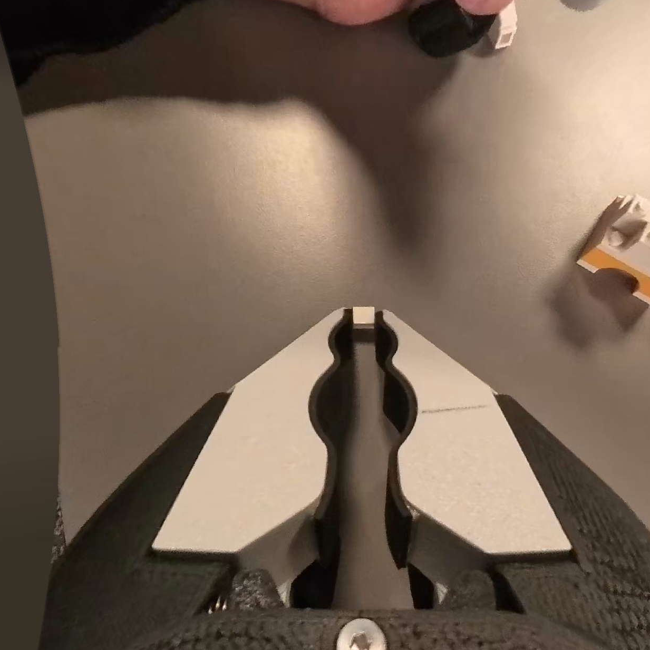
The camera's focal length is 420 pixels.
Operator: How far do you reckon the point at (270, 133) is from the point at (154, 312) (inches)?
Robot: The 3D distance between the point at (270, 133) and the point at (154, 312) comes to 3.4 in.
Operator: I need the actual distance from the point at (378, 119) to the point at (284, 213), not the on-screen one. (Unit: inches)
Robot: The estimated distance from the point at (284, 213) to the point at (378, 119) is 2.3 in.
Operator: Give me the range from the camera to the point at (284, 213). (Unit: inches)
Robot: The point at (284, 213) is at a depth of 6.8 in.
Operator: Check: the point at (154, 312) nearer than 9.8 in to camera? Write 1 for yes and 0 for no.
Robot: 1
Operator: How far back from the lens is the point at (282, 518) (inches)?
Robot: From the viewpoint of this photo, the point at (282, 518) is 2.7 in away.
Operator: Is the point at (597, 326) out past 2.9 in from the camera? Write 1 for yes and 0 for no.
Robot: 1
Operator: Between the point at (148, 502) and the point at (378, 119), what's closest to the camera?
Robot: Depth-wise, of the point at (148, 502) and the point at (378, 119), the nearer is the point at (148, 502).
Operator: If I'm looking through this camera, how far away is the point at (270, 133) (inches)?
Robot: The point at (270, 133) sits 7.2 in from the camera.
